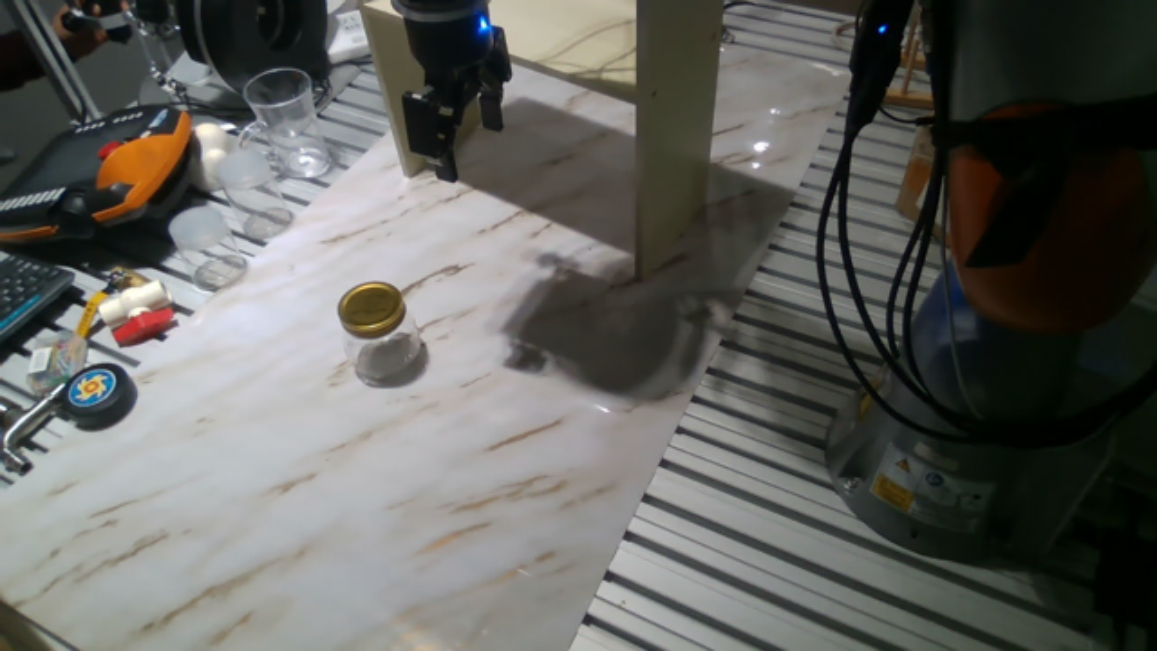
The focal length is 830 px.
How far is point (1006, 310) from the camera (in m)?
0.52
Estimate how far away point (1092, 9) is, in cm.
43.8
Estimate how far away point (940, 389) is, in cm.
67.3
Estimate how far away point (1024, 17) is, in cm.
45.4
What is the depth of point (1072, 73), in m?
0.45
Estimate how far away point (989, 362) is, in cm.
66.0
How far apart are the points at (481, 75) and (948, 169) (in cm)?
43.4
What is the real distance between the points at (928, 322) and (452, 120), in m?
0.45
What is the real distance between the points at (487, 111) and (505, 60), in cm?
5.6
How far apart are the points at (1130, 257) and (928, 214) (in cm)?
11.9
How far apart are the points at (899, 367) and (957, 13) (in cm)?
31.4
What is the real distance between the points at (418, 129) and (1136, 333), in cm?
57.1
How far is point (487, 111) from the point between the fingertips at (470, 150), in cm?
4.7
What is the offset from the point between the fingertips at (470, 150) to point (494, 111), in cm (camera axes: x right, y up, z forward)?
2.3, 4.2, 0.6
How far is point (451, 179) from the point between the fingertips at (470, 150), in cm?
4.9
